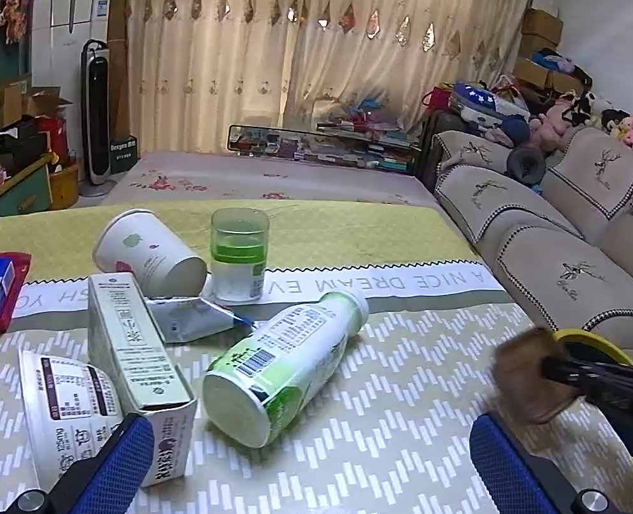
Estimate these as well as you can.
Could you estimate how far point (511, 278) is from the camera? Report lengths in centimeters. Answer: Its depth is about 138.4 cm.
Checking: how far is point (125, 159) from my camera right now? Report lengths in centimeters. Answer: It's 242.1 cm away.
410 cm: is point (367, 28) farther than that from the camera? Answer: no
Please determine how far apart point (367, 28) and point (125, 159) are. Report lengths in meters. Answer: I get 1.911 m.
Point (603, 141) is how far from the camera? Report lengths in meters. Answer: It's roughly 1.651 m from the lens.
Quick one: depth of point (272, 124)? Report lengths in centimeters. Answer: I'd estimate 278.8 cm.
